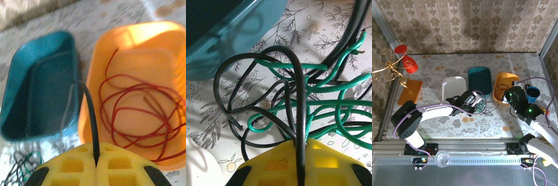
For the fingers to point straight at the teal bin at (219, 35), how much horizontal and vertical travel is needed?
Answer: 5.0 cm to the left and 6.4 cm up, roughly.
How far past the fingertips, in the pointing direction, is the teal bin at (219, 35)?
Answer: 2.8 cm forward.
